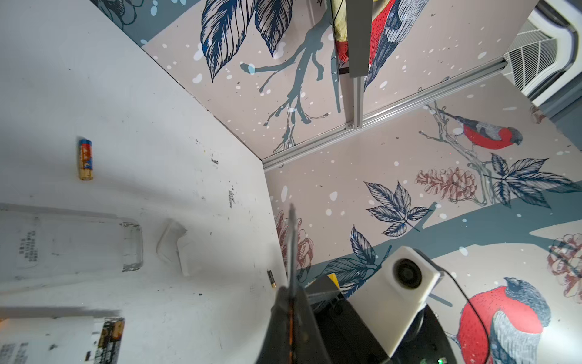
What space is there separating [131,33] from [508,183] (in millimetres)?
1023

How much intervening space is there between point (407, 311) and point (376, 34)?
0.580 m

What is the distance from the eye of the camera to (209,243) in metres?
0.373

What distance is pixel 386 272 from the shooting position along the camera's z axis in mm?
178

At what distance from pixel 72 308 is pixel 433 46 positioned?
89.4 cm

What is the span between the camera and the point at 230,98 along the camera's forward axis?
22.73 inches

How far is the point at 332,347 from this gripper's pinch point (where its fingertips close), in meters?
0.124

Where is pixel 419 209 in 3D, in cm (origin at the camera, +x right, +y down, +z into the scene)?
(42.9, 10.0, 67.5)

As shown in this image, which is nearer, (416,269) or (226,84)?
(416,269)

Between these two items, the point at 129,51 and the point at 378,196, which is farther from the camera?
the point at 378,196

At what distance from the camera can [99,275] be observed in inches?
7.46

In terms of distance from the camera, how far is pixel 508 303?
0.548 m

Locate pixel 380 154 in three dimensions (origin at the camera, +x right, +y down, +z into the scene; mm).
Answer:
(342, -81, 772)

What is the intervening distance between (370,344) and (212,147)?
1.517ft

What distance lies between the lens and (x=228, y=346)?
33.4cm

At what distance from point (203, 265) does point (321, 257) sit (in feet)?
1.600

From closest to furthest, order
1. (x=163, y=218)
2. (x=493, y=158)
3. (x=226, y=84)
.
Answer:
(x=163, y=218), (x=226, y=84), (x=493, y=158)

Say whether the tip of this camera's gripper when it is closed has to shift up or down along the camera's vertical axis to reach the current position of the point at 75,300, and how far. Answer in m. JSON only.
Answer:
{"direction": "down", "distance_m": 0.051}

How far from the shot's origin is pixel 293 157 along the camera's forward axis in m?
0.882

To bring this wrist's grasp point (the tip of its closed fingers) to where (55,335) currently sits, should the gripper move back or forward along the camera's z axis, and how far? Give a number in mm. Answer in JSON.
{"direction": "forward", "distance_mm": 56}

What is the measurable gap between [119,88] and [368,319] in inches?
16.24

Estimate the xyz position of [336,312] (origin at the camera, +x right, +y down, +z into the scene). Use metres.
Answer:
(0.042, 0.114, 0.184)

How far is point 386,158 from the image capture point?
0.760m

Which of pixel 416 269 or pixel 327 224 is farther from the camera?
pixel 327 224

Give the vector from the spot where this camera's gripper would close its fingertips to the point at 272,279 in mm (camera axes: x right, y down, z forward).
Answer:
(-46, 211, 468)

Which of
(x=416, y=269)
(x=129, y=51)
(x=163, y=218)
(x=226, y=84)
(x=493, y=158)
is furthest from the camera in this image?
(x=493, y=158)

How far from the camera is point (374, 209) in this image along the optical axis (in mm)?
722
